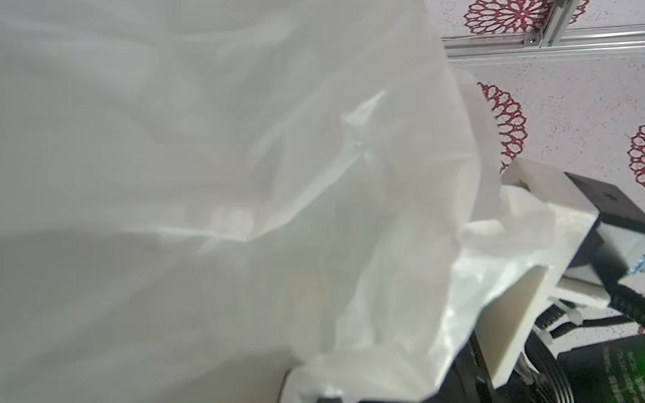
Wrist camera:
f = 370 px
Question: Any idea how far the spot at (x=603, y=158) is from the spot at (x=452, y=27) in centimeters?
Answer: Looks like 39.0 centimetres.

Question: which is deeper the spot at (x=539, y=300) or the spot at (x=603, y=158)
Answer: The spot at (x=603, y=158) lies farther out.

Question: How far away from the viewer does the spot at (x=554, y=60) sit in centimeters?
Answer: Close to 78.4 centimetres.

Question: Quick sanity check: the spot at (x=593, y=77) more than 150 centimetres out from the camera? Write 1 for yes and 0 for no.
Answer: 0

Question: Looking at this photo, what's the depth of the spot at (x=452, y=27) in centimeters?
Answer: The depth is 77.7 centimetres.

